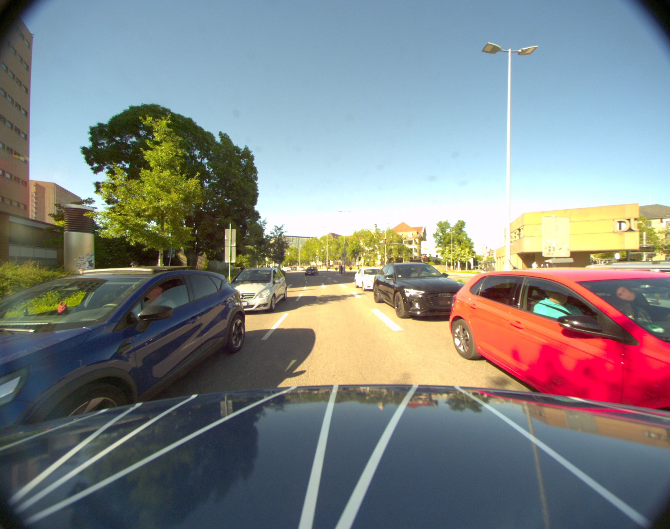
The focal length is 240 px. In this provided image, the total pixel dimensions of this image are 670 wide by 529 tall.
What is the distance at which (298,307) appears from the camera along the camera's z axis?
9.91m

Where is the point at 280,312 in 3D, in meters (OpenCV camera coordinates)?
(-2.12, 1.72, 9.01)

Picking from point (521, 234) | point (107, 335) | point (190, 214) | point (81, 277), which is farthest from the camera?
point (521, 234)

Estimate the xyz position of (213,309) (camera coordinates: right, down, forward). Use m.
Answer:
(-1.96, 0.67, 3.76)

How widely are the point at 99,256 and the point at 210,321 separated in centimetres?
1656

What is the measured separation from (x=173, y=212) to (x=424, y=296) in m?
7.58

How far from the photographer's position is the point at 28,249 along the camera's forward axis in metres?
17.5

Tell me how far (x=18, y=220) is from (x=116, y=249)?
33.8ft

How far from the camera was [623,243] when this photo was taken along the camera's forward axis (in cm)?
2421

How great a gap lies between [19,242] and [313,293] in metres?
21.5

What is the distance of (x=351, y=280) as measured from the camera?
25114 mm

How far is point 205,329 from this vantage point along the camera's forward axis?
345 cm

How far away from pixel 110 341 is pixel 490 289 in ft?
14.6

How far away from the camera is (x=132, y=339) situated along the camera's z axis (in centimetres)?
216

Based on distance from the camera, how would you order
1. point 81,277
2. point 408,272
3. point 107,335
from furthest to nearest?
point 81,277 > point 408,272 > point 107,335

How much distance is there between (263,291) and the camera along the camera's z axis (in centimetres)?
818

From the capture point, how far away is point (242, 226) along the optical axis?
102 ft

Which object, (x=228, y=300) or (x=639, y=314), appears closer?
(x=639, y=314)

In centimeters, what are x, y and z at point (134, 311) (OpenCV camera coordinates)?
(-212, 47, 247)

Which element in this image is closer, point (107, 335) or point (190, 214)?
point (107, 335)

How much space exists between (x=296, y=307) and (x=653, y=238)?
116366mm

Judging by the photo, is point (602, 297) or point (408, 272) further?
point (408, 272)

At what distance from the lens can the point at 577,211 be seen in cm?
2581
